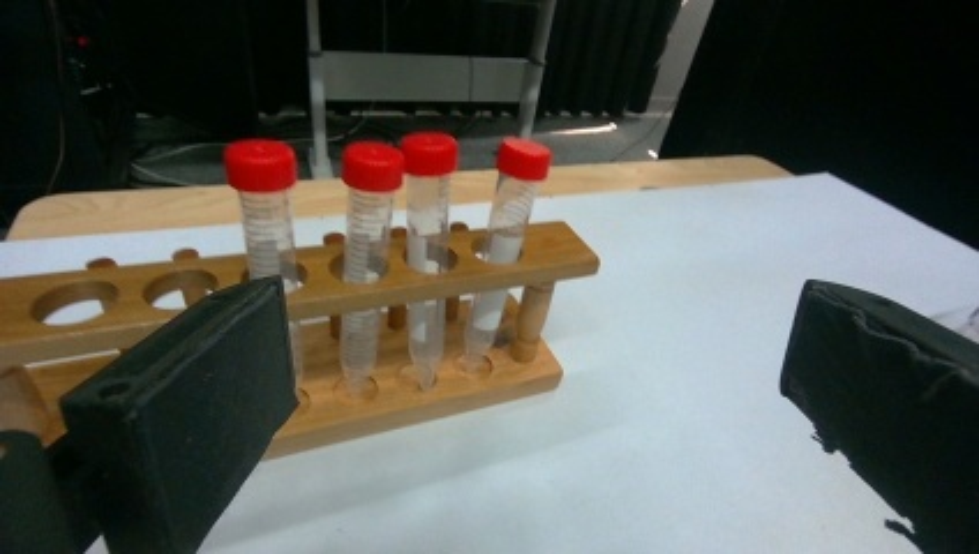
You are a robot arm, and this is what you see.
(1) Depth estimate for the red cap near <259, 160>, please. (Unit: cm)
Solution: 15 centimetres.
(2) Depth estimate for the wooden tube rack near <49, 349>, please. (Unit: cm)
Solution: 15 centimetres.
(3) From this photo, how wide is the red cap near <259, 160> in cm?
Solution: 2 centimetres.
(4) Length of the straight line joining the wooden tube rack near <49, 349> and the red cap near <259, 160> in cm?
Solution: 8 centimetres.
